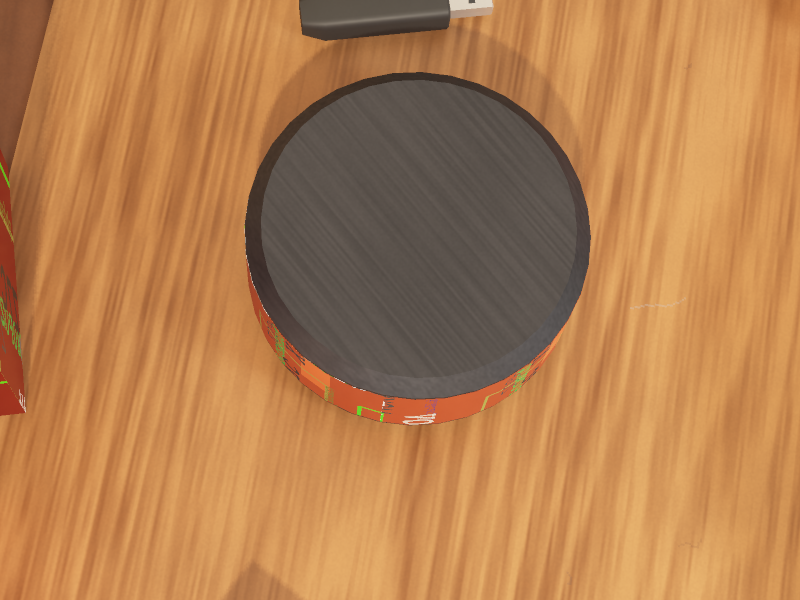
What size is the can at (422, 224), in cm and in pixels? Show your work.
Physical size ≈ 8.7 cm
Edges: (335, 404), (488, 89)
Size in pixels = √((488 − 335)² + (404 − 89)²) = 350 px
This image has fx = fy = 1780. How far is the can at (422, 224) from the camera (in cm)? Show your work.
Distance = focal length × physical size ÷ size in pixels = 1780 × 8.7 ÷ 350 = 44.2 cm
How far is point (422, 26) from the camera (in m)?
0.481
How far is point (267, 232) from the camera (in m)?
0.429
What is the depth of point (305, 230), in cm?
43.0
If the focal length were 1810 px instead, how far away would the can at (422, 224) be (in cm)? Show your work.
Distance = focal length × physical size ÷ size in pixels = 1810 × 8.7 ÷ 350 = 45.0 cm
